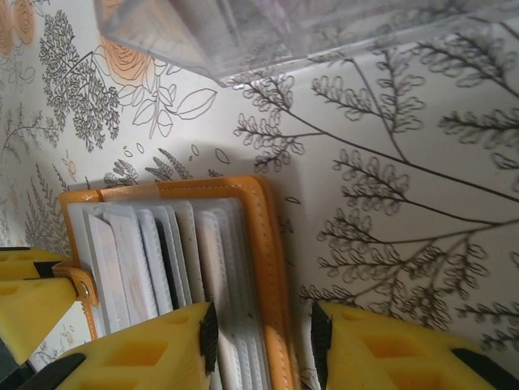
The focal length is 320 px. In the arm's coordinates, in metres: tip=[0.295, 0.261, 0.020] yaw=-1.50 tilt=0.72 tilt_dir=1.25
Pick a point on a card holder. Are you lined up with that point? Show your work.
Card holder: at (251, 190)
Going straight down, the gripper lands at: (271, 311)
Offset right in the image ~ -0.006 m
Offset up in the image ~ 0.037 m
Image right, in the arm's axes = (cos(yaw), sin(yaw)) = (cos(-1.50), sin(-1.50)) = (0.071, -0.997)
Image up, in the arm's axes = (-sin(yaw), cos(yaw)) = (0.997, 0.071)
Move = offset right * image right + offset up * image up = -0.006 * (0.071, -0.997) + 0.037 * (0.997, 0.071) = (0.036, 0.009) m
Goal = tip + move = (0.295, 0.261) + (0.036, 0.009) = (0.331, 0.270) m
Length of the move = sqrt(0.036**2 + 0.009**2) = 0.037 m
Lined up (within 0.02 m)? 0.037 >= 0.02, so no
